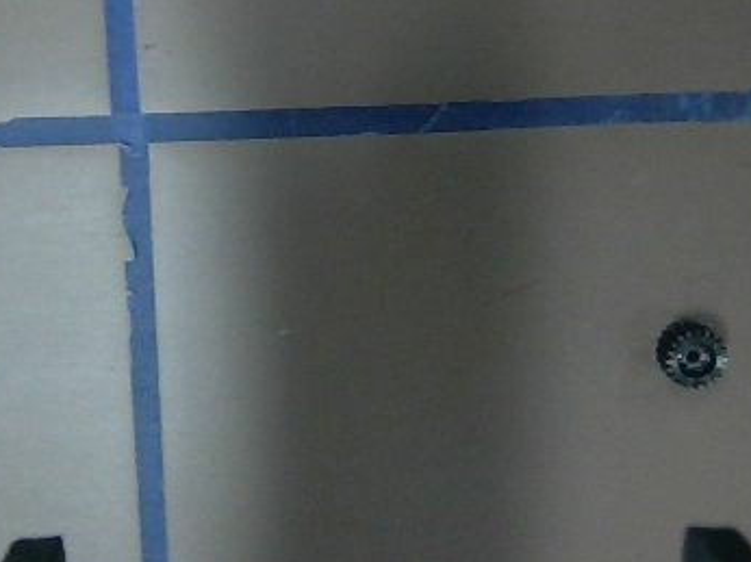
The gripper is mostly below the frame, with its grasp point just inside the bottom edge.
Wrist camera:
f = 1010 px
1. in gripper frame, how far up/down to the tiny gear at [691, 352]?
0.8 in down.
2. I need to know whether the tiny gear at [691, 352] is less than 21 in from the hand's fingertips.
Yep.
